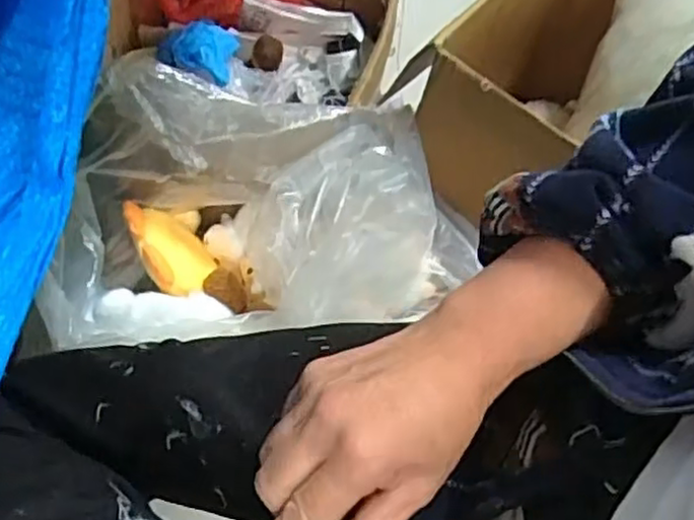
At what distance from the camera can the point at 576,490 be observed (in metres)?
0.295

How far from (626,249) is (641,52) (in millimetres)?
403

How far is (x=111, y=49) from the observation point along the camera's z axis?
798 mm

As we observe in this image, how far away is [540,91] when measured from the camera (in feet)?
3.134

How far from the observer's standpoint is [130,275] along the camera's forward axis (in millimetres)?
810

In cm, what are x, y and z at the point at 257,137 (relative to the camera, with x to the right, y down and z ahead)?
(-8.3, -10.9, 64.8)

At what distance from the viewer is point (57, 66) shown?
0.215 metres

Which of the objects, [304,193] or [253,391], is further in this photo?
[304,193]

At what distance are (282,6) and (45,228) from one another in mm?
657

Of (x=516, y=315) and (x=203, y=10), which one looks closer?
(x=516, y=315)

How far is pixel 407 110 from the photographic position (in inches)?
29.72

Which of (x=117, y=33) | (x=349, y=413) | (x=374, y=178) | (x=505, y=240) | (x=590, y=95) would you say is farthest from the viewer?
(x=117, y=33)

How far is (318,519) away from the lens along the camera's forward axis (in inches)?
11.01

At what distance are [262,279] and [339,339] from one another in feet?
0.741

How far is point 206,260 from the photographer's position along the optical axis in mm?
741

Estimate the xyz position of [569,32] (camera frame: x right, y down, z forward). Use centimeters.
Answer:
(25.8, -26.3, 88.8)

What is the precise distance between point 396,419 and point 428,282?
16.68 inches

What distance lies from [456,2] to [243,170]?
829 mm

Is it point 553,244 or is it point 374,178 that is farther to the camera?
point 374,178

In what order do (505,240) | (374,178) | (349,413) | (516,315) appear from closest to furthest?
1. (349,413)
2. (516,315)
3. (505,240)
4. (374,178)

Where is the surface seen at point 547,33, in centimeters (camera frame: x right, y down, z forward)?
(23.1, -26.0, 88.0)

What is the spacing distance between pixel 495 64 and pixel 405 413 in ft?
2.188

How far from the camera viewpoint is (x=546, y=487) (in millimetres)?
307
